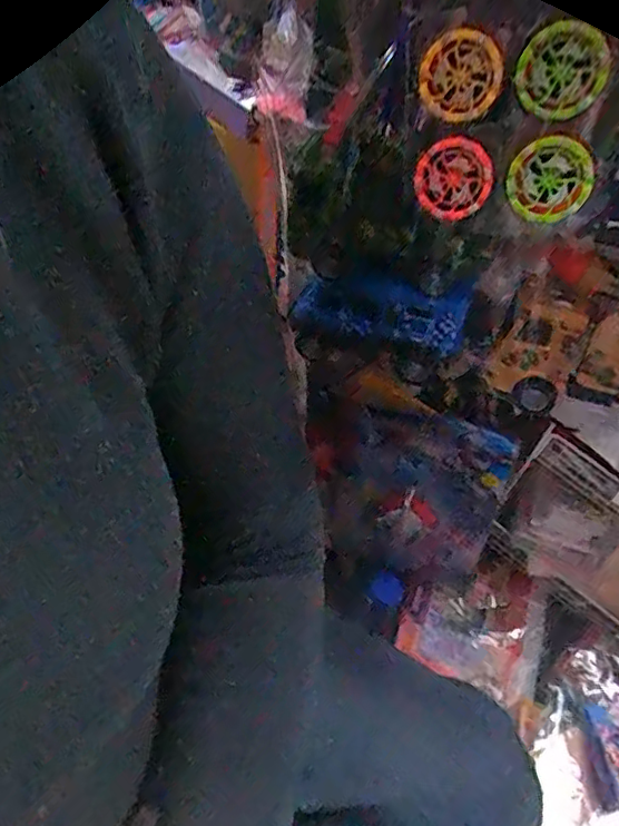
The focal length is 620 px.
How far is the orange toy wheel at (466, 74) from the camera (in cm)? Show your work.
Edges: (461, 25), (461, 123)
True size: about 5.0 cm
Size in the image = 123 - 25 = 98 px
Distance = focal length * true size / size in the image = 620 * 5.0 / 98 = 31.6 cm
